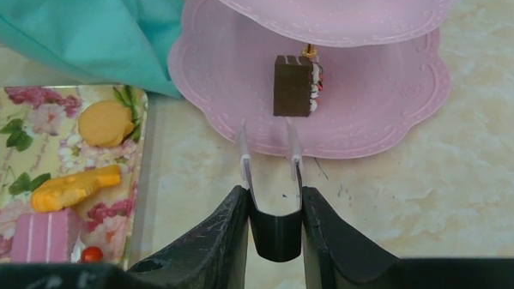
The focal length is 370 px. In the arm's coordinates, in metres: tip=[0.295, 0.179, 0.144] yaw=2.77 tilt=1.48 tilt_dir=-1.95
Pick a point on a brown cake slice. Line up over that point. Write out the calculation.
Brown cake slice: pixel (295, 85)
Going straight down, the gripper lands at: (278, 280)
Gap right in the picture ≈ 0.012 m
Gap up in the picture ≈ 0.145 m
Picture right, in the arm's axes = (cos(yaw), sin(yaw)) = (cos(2.77), sin(2.77)) = (-0.932, 0.363)
Picture up, in the arm's axes = (-sin(yaw), cos(yaw)) = (-0.363, -0.932)
Move = gap right × picture right + gap up × picture up = 0.012 × (-0.932, 0.363) + 0.145 × (-0.363, -0.932) = (-0.064, -0.131) m
Goal = tip + move = (0.295, 0.179) + (-0.064, -0.131) = (0.231, 0.048) m
Length of the move = √((-0.064)² + (-0.131)²) = 0.146 m
Lined up before moving (within 0.02 m)? 0.146 ≥ 0.02, so no
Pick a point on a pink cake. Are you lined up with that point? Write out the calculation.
Pink cake: pixel (49, 236)
Going straight down, the gripper lands at: (278, 280)
Gap right in the picture ≈ -0.146 m
Gap up in the picture ≈ 0.017 m
Picture right, in the arm's axes = (cos(yaw), sin(yaw)) = (cos(2.77), sin(2.77)) = (-0.932, 0.363)
Picture up, in the arm's axes = (-sin(yaw), cos(yaw)) = (-0.363, -0.932)
Move = gap right × picture right + gap up × picture up = -0.146 × (-0.932, 0.363) + 0.017 × (-0.363, -0.932) = (0.130, -0.069) m
Goal = tip + move = (0.295, 0.179) + (0.130, -0.069) = (0.425, 0.110) m
Length of the move = √(0.130² + (-0.069)²) = 0.147 m
Lined up (within 0.02 m)? 0.147 ≥ 0.02, so no
